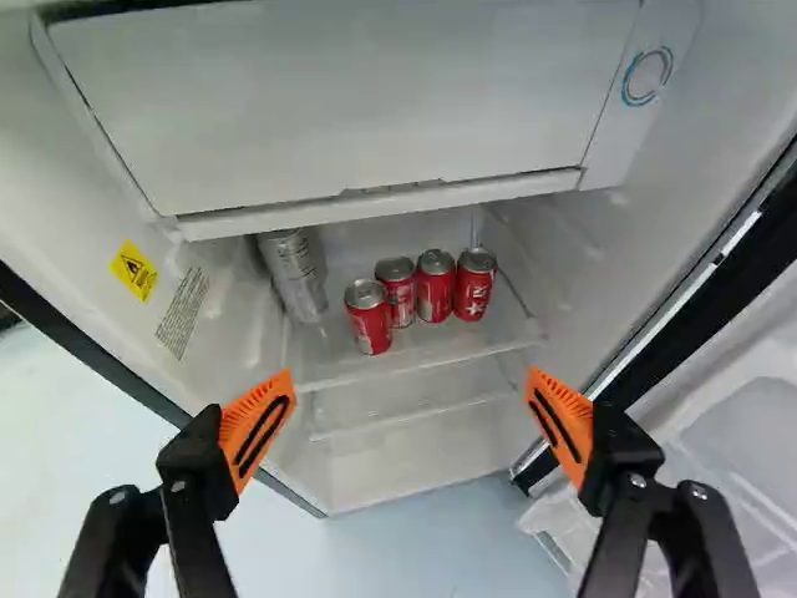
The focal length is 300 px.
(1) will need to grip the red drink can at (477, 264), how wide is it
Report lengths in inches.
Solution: Around 1.9 inches, I'd say.
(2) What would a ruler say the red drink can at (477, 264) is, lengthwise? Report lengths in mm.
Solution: My estimate is 113 millimeters.
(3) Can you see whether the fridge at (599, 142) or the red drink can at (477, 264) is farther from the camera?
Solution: The red drink can, by depth.
